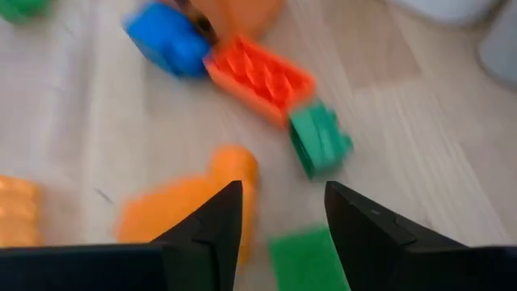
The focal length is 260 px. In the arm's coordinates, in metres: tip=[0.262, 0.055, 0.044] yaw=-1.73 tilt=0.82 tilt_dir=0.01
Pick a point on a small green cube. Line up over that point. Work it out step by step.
Small green cube: pixel (321, 140)
Spot straight below the gripper: (293, 212)
Error right in the image ~ 0.017 m
Error up in the image ~ 0.029 m
Image right, in the arm's axes = (cos(yaw), sin(yaw)) = (cos(-1.73), sin(-1.73)) = (-0.159, -0.987)
Image up, in the arm's axes = (-sin(yaw), cos(yaw)) = (0.987, -0.159)
Move = error right * image right + error up * image up = 0.017 * (-0.159, -0.987) + 0.029 * (0.987, -0.159) = (0.026, -0.021) m
New position = tip + move = (0.262, 0.055) + (0.026, -0.021) = (0.288, 0.034) m
Length of the move = sqrt(0.026**2 + (-0.021)**2) = 0.033 m
Lined up before the move (within 0.02 m)? 0.033 >= 0.02, so no
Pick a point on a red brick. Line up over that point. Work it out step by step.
Red brick: pixel (260, 78)
Spot straight below the gripper: (293, 212)
Error right in the image ~ -0.014 m
Error up in the image ~ 0.078 m
Image right, in the arm's axes = (cos(yaw), sin(yaw)) = (cos(-1.73), sin(-1.73)) = (-0.159, -0.987)
Image up, in the arm's axes = (-sin(yaw), cos(yaw)) = (0.987, -0.159)
Move = error right * image right + error up * image up = -0.014 * (-0.159, -0.987) + 0.078 * (0.987, -0.159) = (0.079, 0.001) m
New position = tip + move = (0.262, 0.055) + (0.079, 0.001) = (0.341, 0.056) m
Length of the move = sqrt(0.079**2 + 0.001**2) = 0.079 m
Lined up before the move (within 0.02 m)? 0.079 >= 0.02, so no
